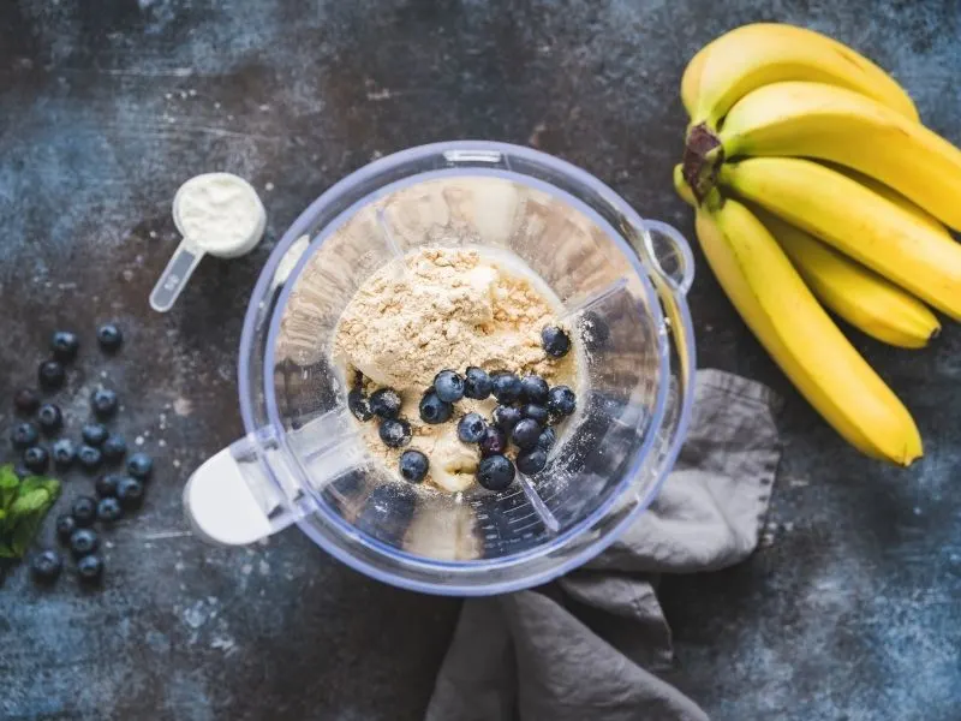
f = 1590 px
(1) Where along the depth axis is the yellow banana at (804,333), counting from the camera?
Solution: Approximately 32.2 inches.
(2) Estimate the camera's range to the white plastic scoop at (209,228).
Solution: About 33.4 inches.
(3) Give an estimate of the distance between point (800,179) and the yellow banana at (804,333).
Solution: roughly 3.1 inches
